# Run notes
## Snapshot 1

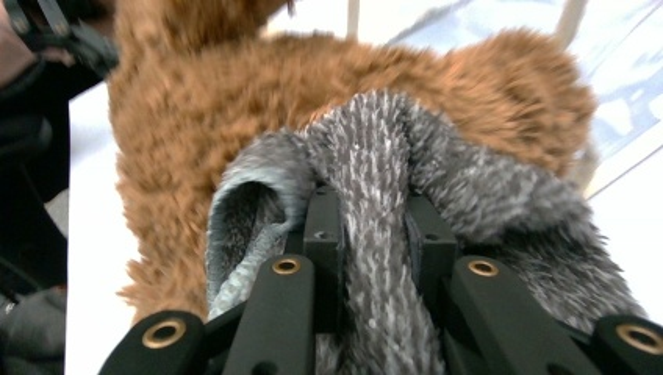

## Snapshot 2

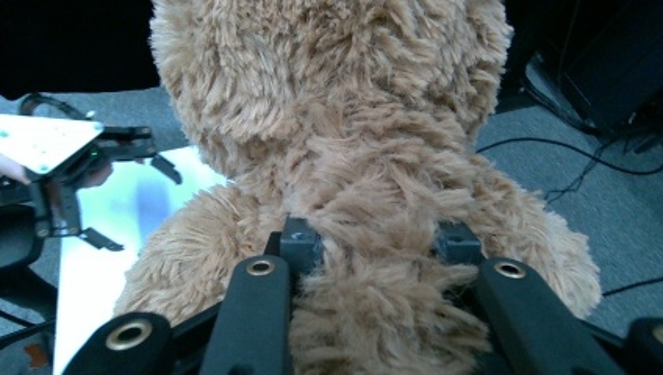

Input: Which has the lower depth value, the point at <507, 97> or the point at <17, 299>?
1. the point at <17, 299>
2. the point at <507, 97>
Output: 1
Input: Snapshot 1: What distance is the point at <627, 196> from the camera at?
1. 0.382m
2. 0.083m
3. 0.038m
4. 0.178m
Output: 4
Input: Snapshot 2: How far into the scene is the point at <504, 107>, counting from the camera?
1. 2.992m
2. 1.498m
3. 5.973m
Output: 2
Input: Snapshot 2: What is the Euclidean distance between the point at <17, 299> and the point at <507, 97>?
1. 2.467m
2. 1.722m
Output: 2
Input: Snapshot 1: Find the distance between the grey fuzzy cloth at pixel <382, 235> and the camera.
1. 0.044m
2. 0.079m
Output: 2
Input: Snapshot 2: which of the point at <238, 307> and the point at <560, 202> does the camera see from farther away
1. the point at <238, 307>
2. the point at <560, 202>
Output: 2
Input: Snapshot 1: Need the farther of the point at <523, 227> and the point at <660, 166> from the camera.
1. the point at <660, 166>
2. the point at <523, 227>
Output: 1
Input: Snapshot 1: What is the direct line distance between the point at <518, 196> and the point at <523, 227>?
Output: 0.008m.
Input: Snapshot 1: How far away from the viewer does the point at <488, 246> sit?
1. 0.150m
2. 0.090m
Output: 2
